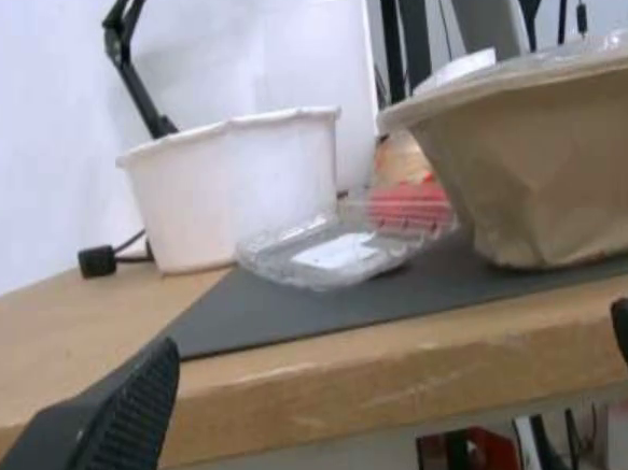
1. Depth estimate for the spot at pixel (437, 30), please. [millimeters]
About 2325 millimeters.
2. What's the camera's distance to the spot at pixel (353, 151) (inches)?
Roughly 31.6 inches from the viewpoint.
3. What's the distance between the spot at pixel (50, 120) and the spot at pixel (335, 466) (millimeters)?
~634 millimeters
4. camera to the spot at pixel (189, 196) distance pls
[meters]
Estimated at 0.475 meters.
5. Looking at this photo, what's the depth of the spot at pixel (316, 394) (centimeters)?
20.0 centimeters from the camera.
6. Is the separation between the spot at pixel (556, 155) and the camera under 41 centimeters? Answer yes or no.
Yes.
